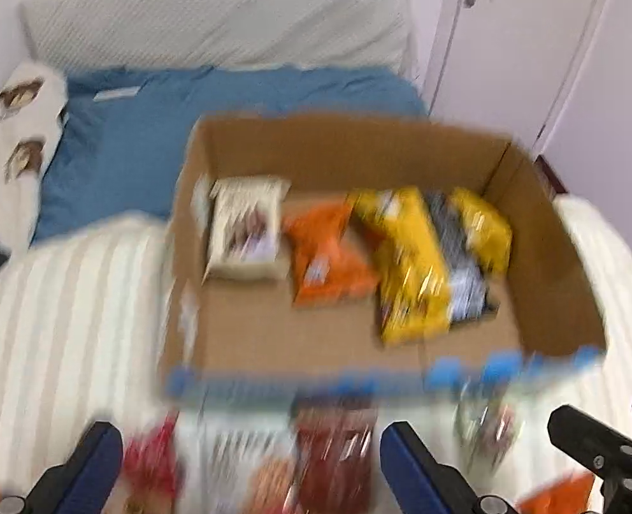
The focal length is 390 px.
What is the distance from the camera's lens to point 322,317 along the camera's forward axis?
0.36 meters

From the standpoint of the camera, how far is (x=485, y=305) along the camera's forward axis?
0.37 m

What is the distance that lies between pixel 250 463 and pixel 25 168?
108.2 centimetres

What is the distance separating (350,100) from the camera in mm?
1447

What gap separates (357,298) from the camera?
37.6 cm

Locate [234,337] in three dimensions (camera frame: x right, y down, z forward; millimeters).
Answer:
(-72, 70, 336)

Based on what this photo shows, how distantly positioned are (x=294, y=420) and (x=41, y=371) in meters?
0.24

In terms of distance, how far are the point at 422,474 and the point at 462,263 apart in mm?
316

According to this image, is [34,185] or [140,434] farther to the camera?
[34,185]

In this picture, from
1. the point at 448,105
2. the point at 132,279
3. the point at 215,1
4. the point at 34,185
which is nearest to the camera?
the point at 132,279

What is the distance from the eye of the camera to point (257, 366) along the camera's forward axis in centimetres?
32.3

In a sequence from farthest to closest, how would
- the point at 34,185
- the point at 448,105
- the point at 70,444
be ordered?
the point at 448,105 → the point at 34,185 → the point at 70,444

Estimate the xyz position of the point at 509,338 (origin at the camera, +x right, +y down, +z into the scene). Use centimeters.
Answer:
(20.8, 7.7, 37.2)

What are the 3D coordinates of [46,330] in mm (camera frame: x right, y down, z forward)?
(-260, 64, 311)

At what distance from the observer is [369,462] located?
0.950 ft

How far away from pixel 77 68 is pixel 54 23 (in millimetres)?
244

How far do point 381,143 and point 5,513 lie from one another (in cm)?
40.5

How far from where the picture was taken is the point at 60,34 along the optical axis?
1170mm

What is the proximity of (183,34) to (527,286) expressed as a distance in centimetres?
156.7

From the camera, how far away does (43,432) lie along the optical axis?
0.26 m

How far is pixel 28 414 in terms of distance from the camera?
26.3cm

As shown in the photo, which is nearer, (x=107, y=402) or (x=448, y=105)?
(x=107, y=402)

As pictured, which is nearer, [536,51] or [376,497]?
[376,497]
